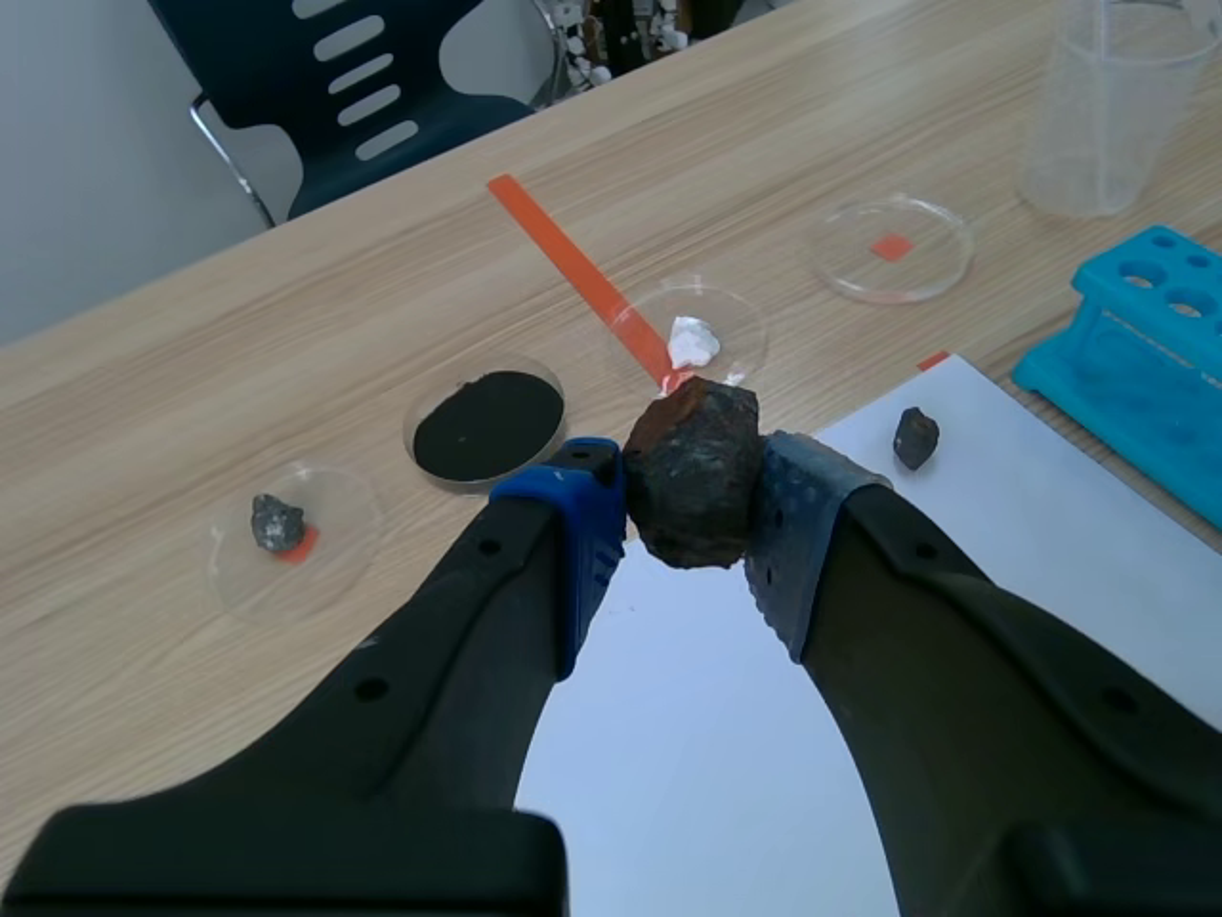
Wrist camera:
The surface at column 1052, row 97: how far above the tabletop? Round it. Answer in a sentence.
The surface at column 1052, row 97 is 6 cm above the tabletop.
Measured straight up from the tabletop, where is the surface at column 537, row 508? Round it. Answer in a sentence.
Relative to the tabletop, the height of the surface at column 537, row 508 is 21 cm.
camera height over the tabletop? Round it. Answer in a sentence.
The lens's height over the tabletop is 30 cm.
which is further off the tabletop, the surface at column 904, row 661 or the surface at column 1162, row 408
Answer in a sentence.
The one that's higher is the surface at column 904, row 661.
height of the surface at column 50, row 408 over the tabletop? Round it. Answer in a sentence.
Measured up from the tabletop, the surface at column 50, row 408 is at 0 cm.
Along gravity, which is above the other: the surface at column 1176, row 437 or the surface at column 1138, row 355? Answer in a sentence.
The one that's higher is the surface at column 1138, row 355.
